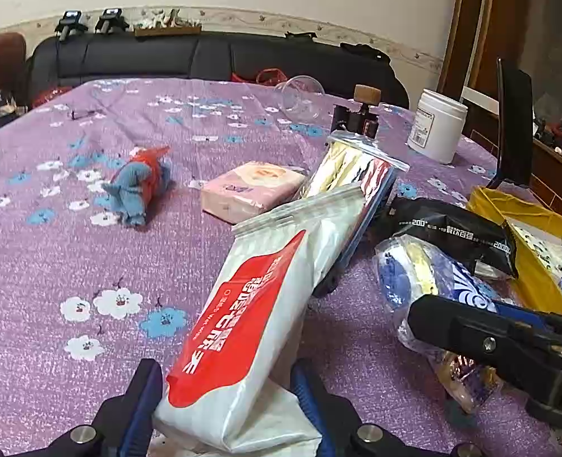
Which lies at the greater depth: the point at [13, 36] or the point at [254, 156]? The point at [13, 36] is deeper.
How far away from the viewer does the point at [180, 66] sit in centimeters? Close to 136.6 cm.
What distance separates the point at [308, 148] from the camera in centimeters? 41.6 cm or so.
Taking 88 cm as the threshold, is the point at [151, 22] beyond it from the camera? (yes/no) yes
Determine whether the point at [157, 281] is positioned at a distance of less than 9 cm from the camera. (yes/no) no
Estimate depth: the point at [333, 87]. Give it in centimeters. Roughly 154.0 cm from the viewpoint.
